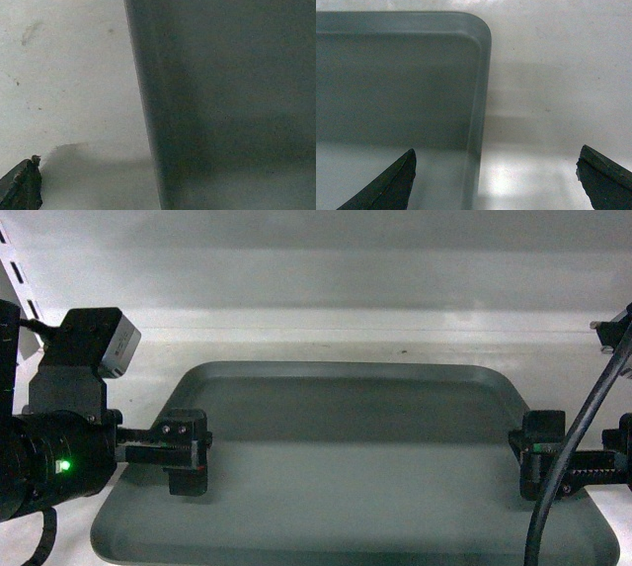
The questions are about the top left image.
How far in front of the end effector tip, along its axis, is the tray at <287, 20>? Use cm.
5.6 centimetres or so.
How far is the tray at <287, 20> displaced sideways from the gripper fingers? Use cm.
4.1 centimetres to the right, roughly.
